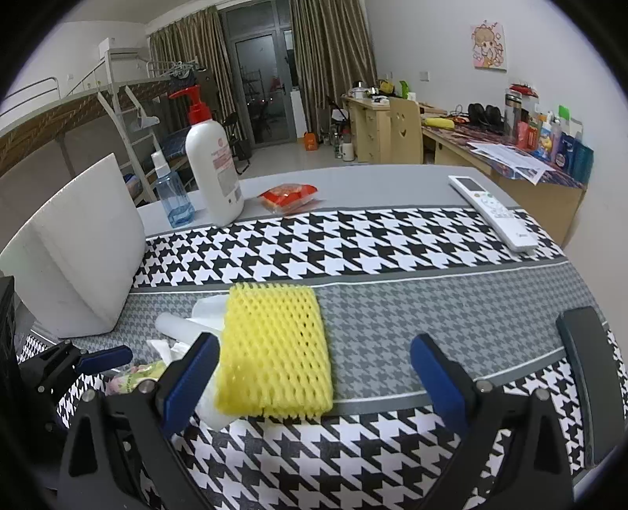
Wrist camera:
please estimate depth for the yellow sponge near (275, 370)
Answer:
12.7 centimetres or so.
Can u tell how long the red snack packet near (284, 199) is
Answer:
Around 7.3 centimetres long.
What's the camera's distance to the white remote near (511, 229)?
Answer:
It's 21.5 centimetres away.
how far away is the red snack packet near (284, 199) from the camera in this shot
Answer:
30.2 centimetres.
